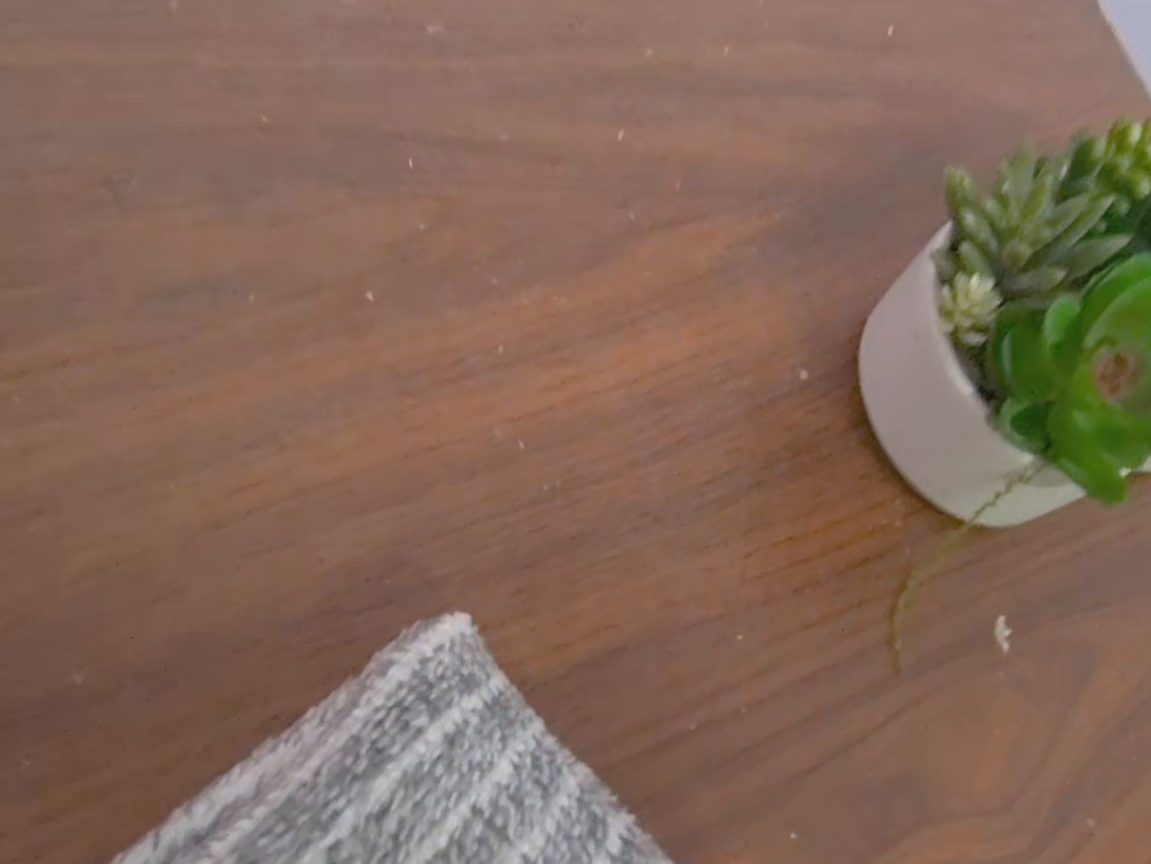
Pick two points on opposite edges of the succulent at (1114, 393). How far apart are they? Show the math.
Actual size ≈ 4.3 cm
Endpoints: (1077, 295), (1141, 463)
Apparent size = √((1141 − 1077)² + (463 − 295)²) = 180 px
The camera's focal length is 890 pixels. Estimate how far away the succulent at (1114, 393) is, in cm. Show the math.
Distance = focal length × actual size ÷ apparent size = 890 × 4.3 ÷ 180 = 21.3 cm
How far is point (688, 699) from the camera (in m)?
0.228
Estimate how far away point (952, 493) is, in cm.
27.1
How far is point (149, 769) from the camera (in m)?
0.176
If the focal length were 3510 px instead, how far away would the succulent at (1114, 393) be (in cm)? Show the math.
Distance = focal length × actual size ÷ apparent size = 3510 × 4.3 ÷ 180 = 83.8 cm
